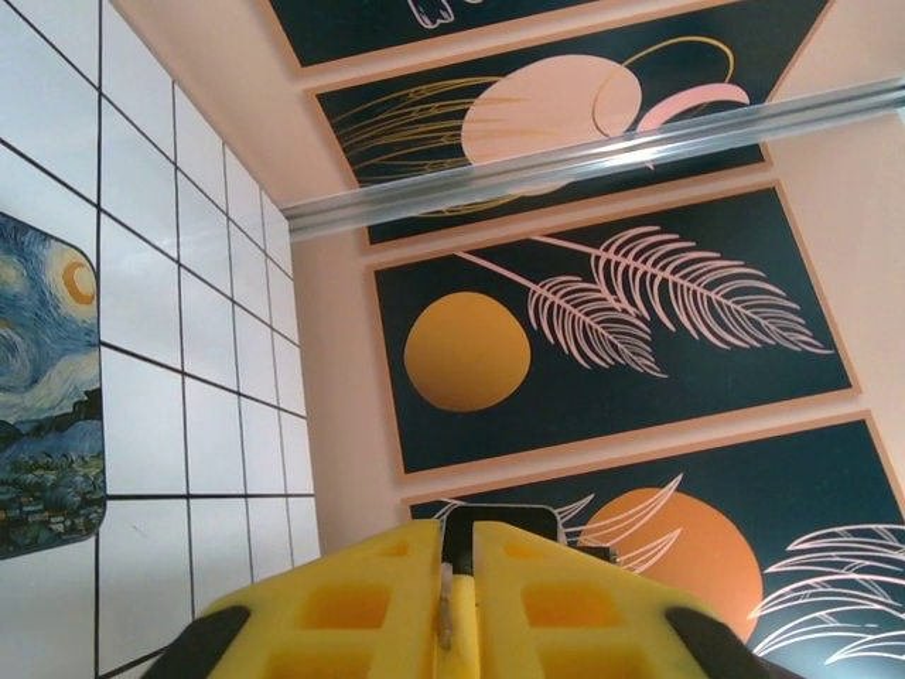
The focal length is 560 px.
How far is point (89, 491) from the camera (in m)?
0.232
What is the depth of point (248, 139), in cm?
68.9
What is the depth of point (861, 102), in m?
0.824
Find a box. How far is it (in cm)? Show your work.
Position in the image: (43, 410)
Endpoints: (53, 236), (53, 548)
Size in pixels = 548 - 236 = 312 px
Actual size ≈ 12.7 cm
Distance = focal length × actual size / size in pixels = 560 × 12.7 / 312 = 22.8 cm
